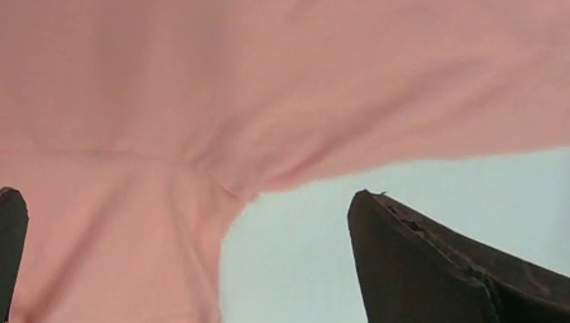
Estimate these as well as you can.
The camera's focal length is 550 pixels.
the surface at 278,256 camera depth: 30.5 centimeters
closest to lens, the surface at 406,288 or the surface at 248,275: the surface at 406,288
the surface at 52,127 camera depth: 23.6 centimeters
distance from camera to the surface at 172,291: 28.7 centimeters
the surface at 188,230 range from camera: 27.8 centimeters
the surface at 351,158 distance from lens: 30.0 centimeters
